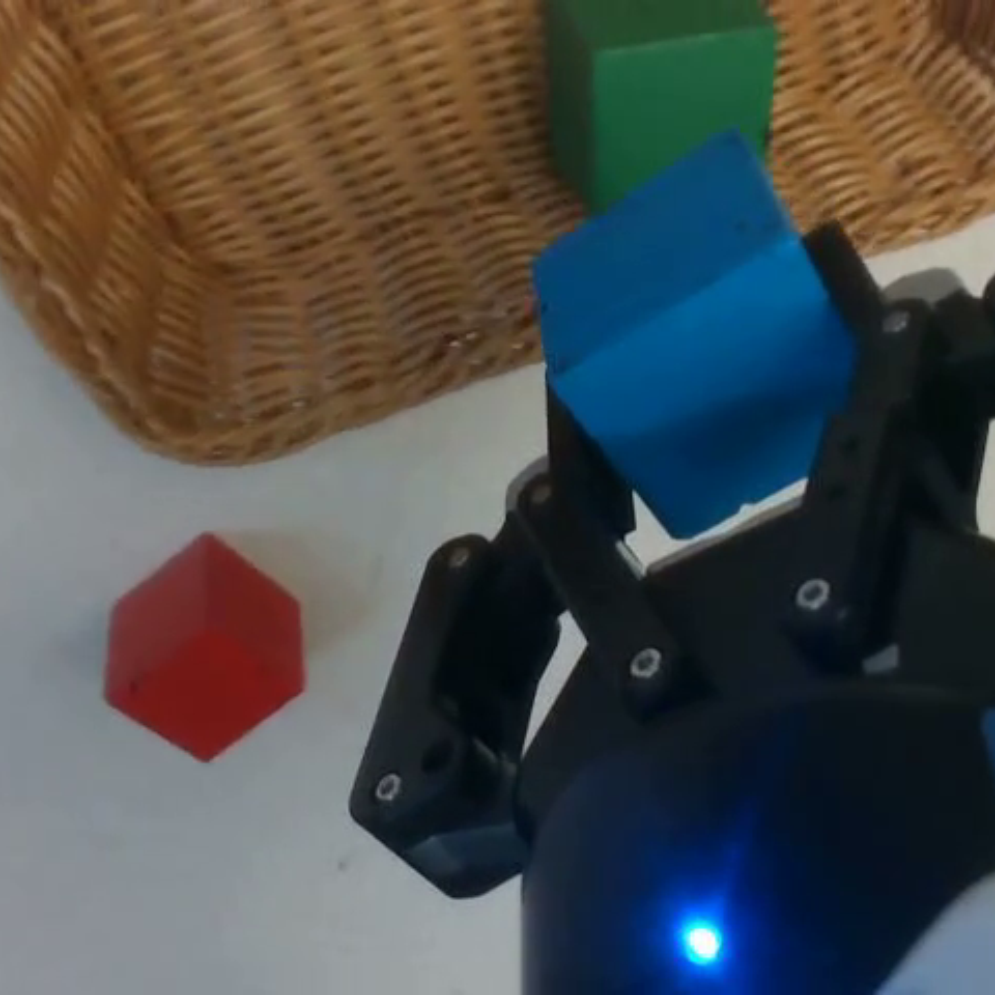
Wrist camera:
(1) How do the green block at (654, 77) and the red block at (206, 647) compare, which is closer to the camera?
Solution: green block
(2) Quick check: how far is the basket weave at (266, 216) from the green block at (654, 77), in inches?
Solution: 4.9
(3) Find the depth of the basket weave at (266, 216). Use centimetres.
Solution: 37.7
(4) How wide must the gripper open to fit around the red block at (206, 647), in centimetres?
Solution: 7.0
